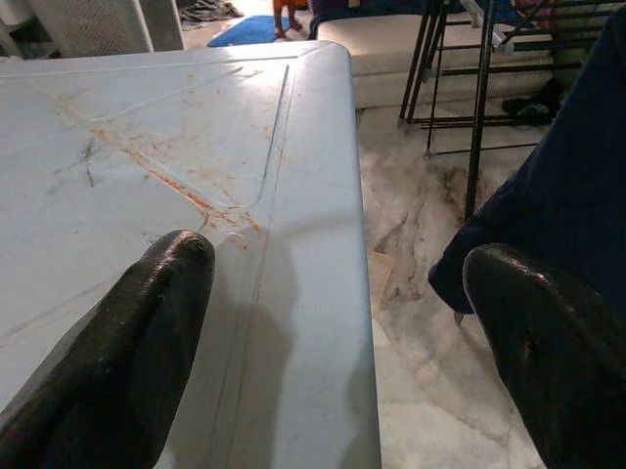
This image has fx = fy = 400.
> What's the depth to the white table at column 177, row 147?
17.3 cm
> In this image, which is closer: the spot at column 428, row 234 or the spot at column 521, row 294?
the spot at column 521, row 294
> What's the camera's distance to the spot at column 57, row 153?
18.1 cm
> Given 6 cm, is the spot at column 306, row 171 nearer the camera than that? Yes or no?
no
> Next, the distance between the white table at column 177, row 147 and the spot at column 306, row 171.
6.0 cm
> What depth would a depth sensor at the camera report for the spot at column 74, row 280?
12.1 cm
> Estimate depth: the spot at column 169, row 411.
7.4 cm
